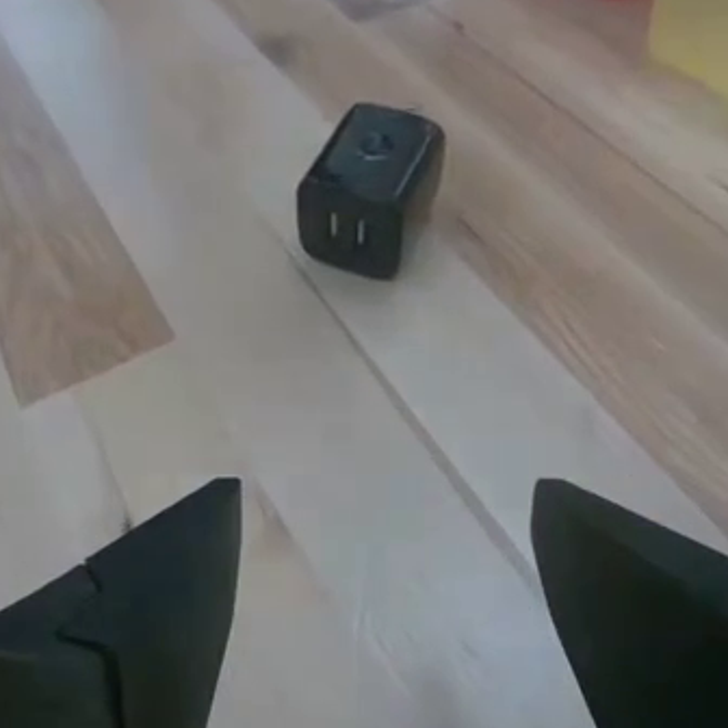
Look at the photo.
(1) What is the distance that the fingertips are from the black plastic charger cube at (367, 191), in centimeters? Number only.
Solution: 10.6
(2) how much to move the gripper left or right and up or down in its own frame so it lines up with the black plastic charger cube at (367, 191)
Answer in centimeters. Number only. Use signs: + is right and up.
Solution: 0.1, 3.7
